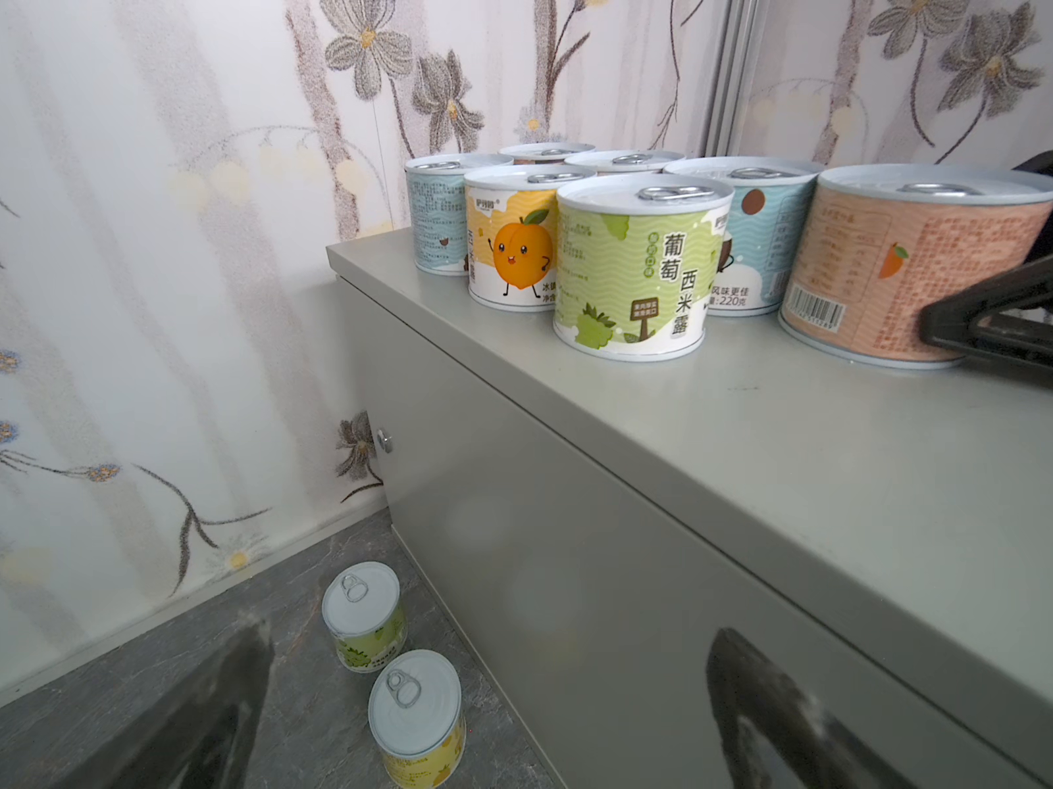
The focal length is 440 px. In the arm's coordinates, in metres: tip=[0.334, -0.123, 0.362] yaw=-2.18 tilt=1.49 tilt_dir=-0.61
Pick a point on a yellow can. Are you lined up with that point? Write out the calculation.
Yellow can: pixel (416, 697)
Spot straight below the gripper: (483, 659)
Offset right in the picture: about -0.073 m
Offset up in the picture: about 0.134 m (measured in the arm's xy plane; from this camera angle, the point appears below the landing spot)
Picture right, in the arm's axes = (cos(yaw), sin(yaw)) = (cos(-2.18), sin(-2.18)) = (-0.572, -0.820)
Picture up, in the arm's axes = (-sin(yaw), cos(yaw)) = (0.820, -0.572)
Move = offset right * picture right + offset up * picture up = -0.073 * (-0.572, -0.820) + 0.134 * (0.820, -0.572) = (0.152, -0.017) m
Goal = tip + move = (0.334, -0.123) + (0.152, -0.017) = (0.486, -0.140) m
Distance to move = sqrt(0.152^2 + (-0.017)^2) = 0.153 m
Lined up (within 0.02 m)? 0.153 >= 0.02, so no
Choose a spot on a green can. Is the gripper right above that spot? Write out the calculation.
Green can: pixel (640, 225)
Spot straight below the gripper: (483, 659)
Offset right in the picture: about 0.065 m
Offset up in the picture: about 0.121 m
Picture right, in the arm's axes = (cos(yaw), sin(yaw)) = (cos(-2.18), sin(-2.18)) = (-0.572, -0.820)
Picture up, in the arm's axes = (-sin(yaw), cos(yaw)) = (0.820, -0.572)
Move = offset right * picture right + offset up * picture up = 0.065 * (-0.572, -0.820) + 0.121 * (0.820, -0.572) = (0.062, -0.123) m
Goal = tip + move = (0.334, -0.123) + (0.062, -0.123) = (0.396, -0.246) m
Distance to move = sqrt(0.062^2 + (-0.123)^2) = 0.138 m
Lined up (within 0.02 m)? 0.138 >= 0.02, so no
